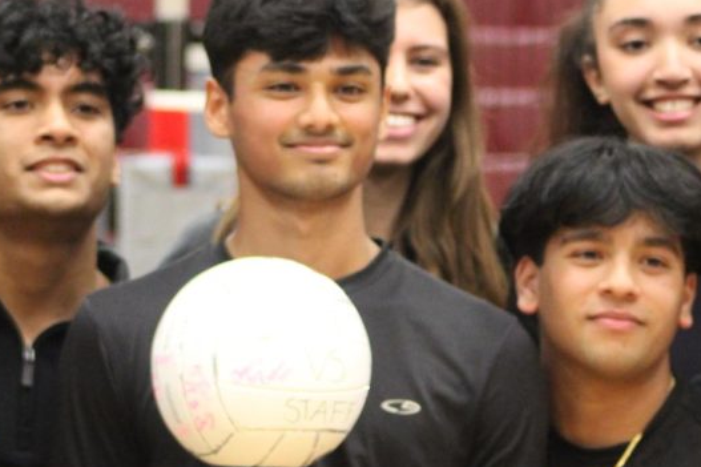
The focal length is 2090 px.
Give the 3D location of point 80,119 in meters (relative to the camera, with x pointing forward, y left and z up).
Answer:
(4.22, 0.55, 0.23)

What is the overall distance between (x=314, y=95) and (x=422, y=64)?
3.74ft

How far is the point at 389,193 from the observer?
480 cm

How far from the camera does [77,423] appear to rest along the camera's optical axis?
3611mm

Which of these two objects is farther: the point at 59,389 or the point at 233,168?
the point at 233,168

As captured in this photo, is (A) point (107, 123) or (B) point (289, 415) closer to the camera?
(B) point (289, 415)

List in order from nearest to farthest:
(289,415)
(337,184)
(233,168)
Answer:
(289,415) → (337,184) → (233,168)

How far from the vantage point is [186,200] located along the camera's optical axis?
6.94 metres

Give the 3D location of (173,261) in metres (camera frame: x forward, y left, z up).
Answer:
(3.90, 0.33, -0.05)

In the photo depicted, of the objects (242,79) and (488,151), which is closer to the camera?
(242,79)

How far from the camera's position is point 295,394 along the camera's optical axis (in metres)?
3.07

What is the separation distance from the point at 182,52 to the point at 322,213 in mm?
3532

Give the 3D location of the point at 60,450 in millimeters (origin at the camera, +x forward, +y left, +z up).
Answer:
(3645, 507, -380)

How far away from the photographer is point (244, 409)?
3.06 metres

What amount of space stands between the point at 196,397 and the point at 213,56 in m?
0.90

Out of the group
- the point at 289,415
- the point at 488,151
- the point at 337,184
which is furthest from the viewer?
the point at 488,151

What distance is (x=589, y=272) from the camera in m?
3.83

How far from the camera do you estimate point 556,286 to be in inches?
151

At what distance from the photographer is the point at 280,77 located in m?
3.69

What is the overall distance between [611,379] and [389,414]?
484 mm

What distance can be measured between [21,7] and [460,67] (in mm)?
1119

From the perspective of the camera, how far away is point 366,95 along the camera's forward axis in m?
3.72

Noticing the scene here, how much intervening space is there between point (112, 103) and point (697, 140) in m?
1.27
